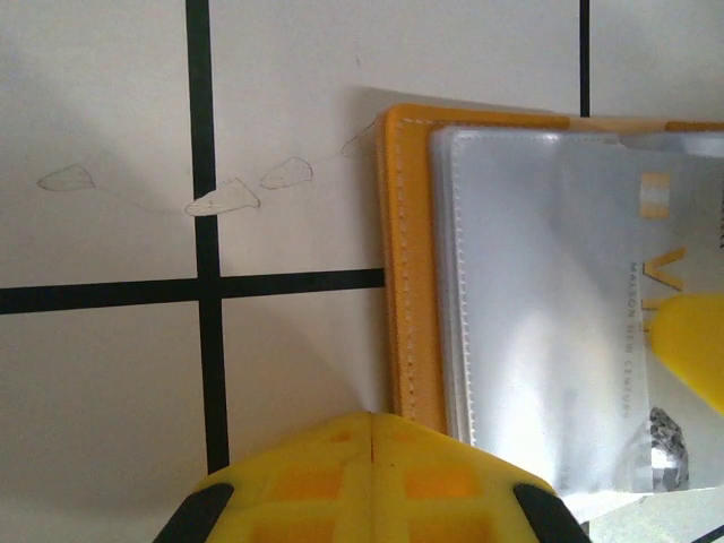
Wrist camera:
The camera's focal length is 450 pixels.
### Say the depth of point 641,215. (Unit: centimeters) Use a full sentence.
The camera is separated from point 641,215 by 11.4 centimeters.

### Please give distance of point 71,520 from point 641,215. (Unit: centimeters) Use a full sentence.
Point 71,520 and point 641,215 are 13.8 centimeters apart.

### farther from camera: point 71,520 or point 490,317? Use a full sentence.
Given point 71,520 and point 490,317, the farther one from the lens is point 490,317.

### whether point 549,180 is farther from the viewer than point 178,473
Yes.

### What's the range from the camera to point 492,25? (Unit: centimeters) Use a full sentence.
From where the picture was taken, point 492,25 is about 10.6 centimeters away.

### Depth estimate for point 439,293, please. (Unit: centimeters) Use a full sentence.
In camera coordinates, point 439,293 has a depth of 9.2 centimeters.

### Not the pixel distance, the real one: how far is point 549,180 from point 439,293? (Unit: centimeters) Use a full sentence.
Point 549,180 and point 439,293 sit about 3.7 centimeters from each other.

